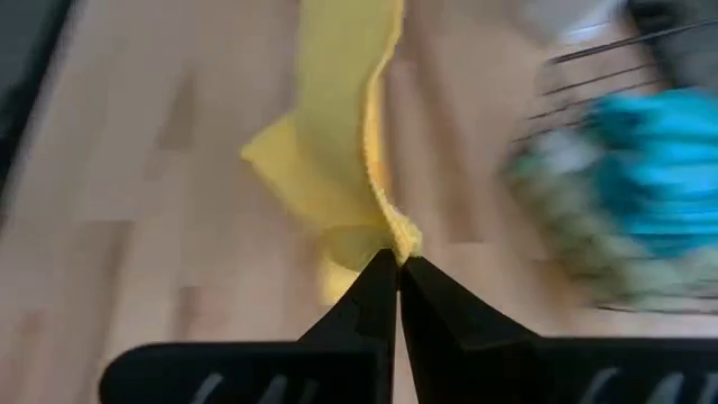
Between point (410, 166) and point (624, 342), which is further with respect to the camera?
point (410, 166)

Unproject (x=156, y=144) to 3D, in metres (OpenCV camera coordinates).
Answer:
(-0.189, -0.054, 0.325)

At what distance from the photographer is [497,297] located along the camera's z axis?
31.7 cm

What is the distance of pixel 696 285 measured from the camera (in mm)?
323

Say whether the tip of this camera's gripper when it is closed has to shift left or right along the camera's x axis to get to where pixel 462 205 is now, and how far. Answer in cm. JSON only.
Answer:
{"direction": "right", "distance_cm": 8.2}

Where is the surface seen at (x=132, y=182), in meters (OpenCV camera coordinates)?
(-0.198, -0.018, 0.306)

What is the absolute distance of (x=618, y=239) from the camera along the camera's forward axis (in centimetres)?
31.1

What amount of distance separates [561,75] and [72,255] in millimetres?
547

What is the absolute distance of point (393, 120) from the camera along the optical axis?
0.384 meters

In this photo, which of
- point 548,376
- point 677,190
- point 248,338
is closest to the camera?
point 548,376

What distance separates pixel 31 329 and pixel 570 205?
1.449 ft

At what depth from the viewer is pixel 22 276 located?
261 millimetres

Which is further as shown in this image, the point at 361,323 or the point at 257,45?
the point at 257,45

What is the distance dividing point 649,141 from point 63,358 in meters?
0.494

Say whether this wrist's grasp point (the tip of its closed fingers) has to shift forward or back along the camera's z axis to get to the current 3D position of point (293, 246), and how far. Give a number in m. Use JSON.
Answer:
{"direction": "forward", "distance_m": 0.197}

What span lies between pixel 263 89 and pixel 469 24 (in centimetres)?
28.9

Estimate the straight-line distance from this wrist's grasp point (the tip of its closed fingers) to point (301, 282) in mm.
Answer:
200

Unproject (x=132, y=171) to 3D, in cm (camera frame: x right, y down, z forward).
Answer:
(-20.1, -2.8, 31.0)

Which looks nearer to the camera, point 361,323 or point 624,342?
point 624,342

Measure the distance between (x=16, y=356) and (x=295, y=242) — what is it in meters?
0.198

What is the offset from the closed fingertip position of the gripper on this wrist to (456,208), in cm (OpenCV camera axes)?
(7.5, -1.4, 24.0)

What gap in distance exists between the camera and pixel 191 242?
0.960ft

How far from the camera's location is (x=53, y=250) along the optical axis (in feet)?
0.893

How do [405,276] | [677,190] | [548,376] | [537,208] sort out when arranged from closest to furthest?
[548,376], [405,276], [677,190], [537,208]

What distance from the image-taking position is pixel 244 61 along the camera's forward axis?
0.385 metres

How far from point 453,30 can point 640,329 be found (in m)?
0.389

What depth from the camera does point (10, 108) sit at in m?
0.315
